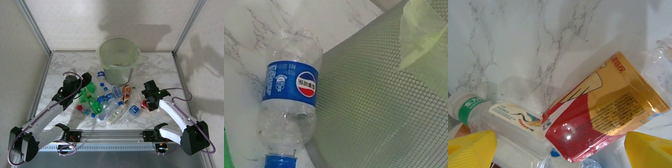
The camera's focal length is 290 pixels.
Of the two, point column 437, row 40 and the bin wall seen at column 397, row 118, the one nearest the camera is point column 437, row 40.
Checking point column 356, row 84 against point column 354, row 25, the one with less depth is point column 356, row 84.
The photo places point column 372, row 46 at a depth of 27.9 cm.
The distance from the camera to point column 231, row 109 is 29.5 cm.
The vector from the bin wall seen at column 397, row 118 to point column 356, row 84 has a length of 5.5 cm.
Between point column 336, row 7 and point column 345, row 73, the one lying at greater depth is point column 336, row 7.
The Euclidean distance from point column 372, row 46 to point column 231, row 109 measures 15.5 cm.
